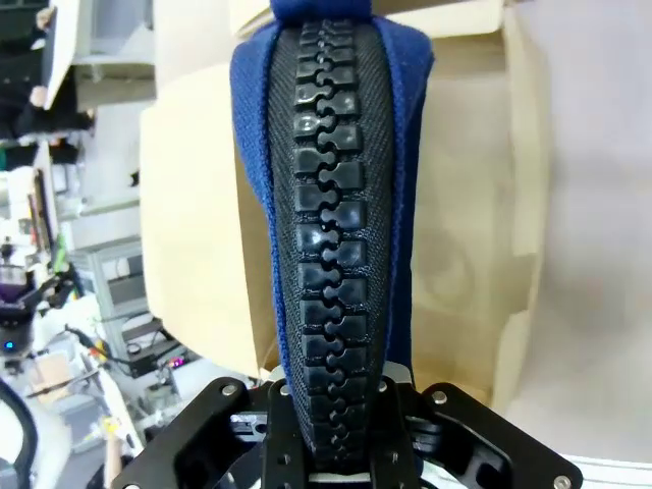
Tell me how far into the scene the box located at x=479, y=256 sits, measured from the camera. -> ~23.4 cm.
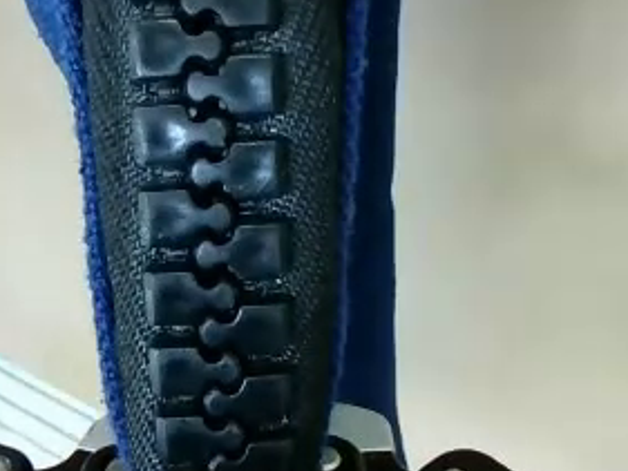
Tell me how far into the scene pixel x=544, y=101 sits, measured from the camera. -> ~29.3 cm.
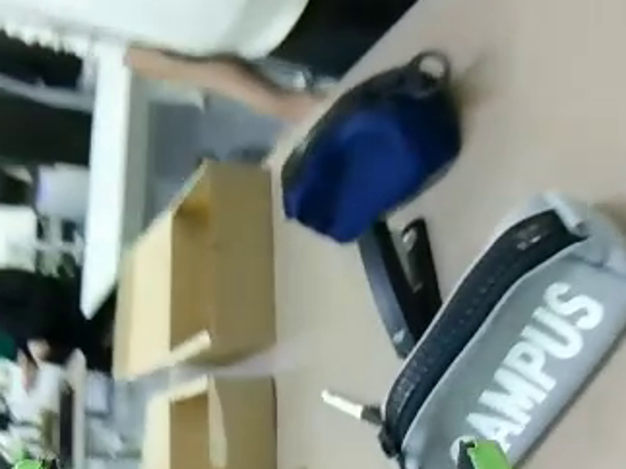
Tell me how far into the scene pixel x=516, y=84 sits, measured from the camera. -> ~52.3 cm.
